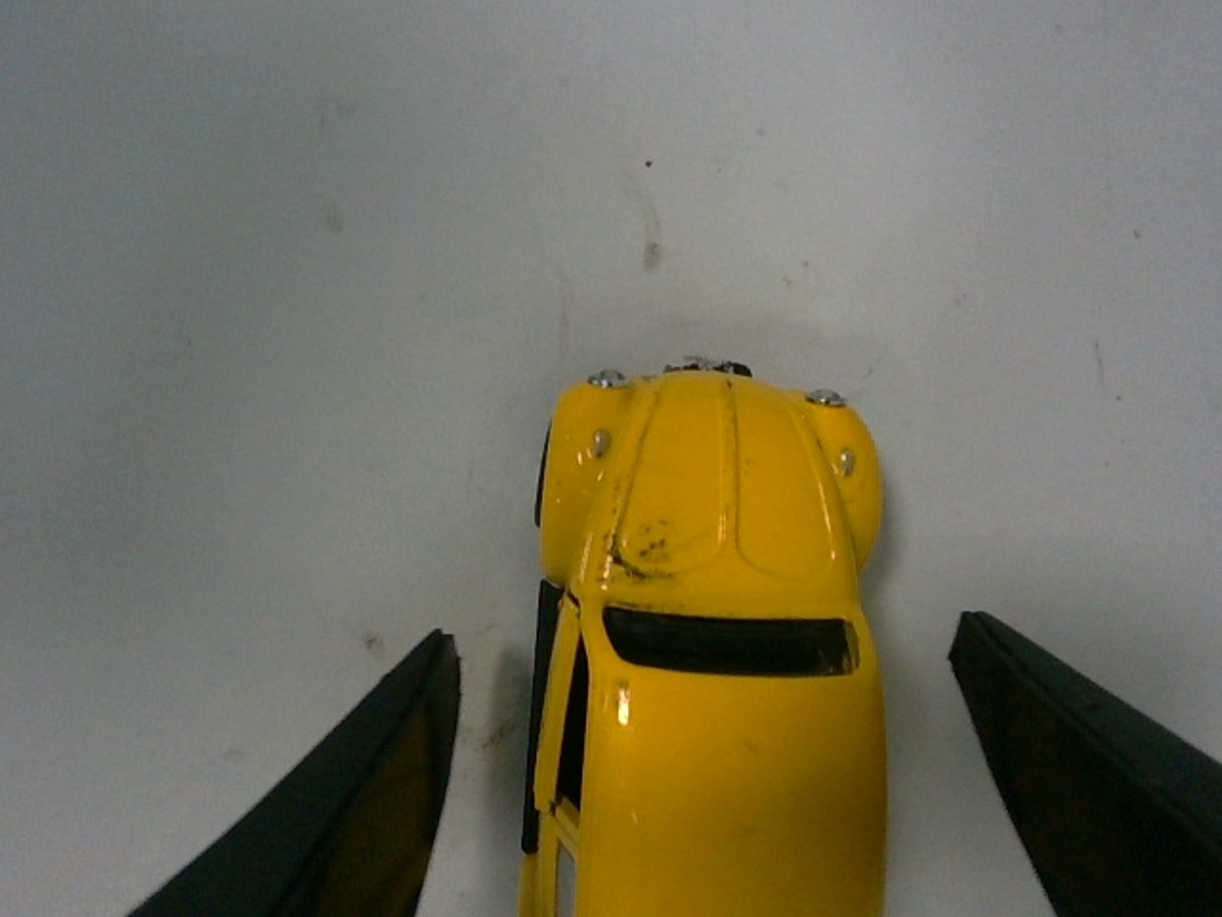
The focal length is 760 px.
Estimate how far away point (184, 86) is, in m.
0.137
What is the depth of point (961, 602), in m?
0.135
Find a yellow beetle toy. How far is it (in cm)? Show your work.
Location: (715, 574)
Edges: (537, 638), (871, 638)
Span in pixels = 871 − 537 = 334 px
Physical span ≈ 4.5 cm
Distance = focal length × physical span / span in pixels = 760 × 4.5 / 334 = 10.2 cm
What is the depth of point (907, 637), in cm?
13.3
